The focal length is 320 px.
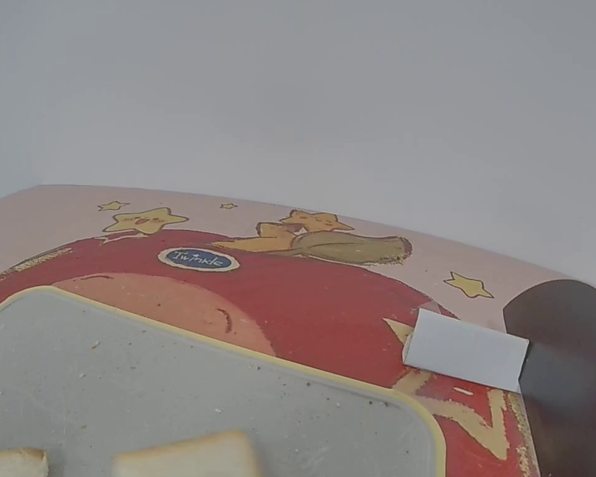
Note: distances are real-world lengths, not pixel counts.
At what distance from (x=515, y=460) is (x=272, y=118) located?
364mm

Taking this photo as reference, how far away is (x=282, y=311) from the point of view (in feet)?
0.598

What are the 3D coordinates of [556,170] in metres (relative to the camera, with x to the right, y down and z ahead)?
(0.264, -0.086, 0.293)

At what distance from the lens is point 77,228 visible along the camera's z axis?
29.1cm

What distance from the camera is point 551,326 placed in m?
0.118

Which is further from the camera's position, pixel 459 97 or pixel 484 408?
pixel 459 97

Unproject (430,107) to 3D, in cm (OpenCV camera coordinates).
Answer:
(13.0, -13.5, 31.6)

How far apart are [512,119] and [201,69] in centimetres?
33.2

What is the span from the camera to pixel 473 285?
245 mm

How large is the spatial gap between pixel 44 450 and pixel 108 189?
16.55 inches

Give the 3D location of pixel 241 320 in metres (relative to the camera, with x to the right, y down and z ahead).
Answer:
(-0.030, 0.043, 0.170)

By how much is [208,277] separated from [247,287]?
0.030 meters

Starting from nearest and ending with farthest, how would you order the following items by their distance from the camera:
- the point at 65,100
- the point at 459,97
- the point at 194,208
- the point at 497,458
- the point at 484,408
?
the point at 497,458
the point at 484,408
the point at 459,97
the point at 194,208
the point at 65,100

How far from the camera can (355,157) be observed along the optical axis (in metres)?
0.351

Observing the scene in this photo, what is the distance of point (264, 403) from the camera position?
0.377 ft

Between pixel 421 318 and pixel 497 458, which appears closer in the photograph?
pixel 497 458

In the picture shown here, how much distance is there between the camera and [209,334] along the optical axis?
156 mm

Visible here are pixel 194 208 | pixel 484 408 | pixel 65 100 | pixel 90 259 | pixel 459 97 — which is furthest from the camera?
pixel 65 100

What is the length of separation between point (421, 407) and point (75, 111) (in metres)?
0.552

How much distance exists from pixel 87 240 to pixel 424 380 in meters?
0.289

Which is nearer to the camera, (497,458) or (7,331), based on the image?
(497,458)

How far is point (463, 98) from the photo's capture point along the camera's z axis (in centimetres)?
30.5

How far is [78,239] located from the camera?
265 mm
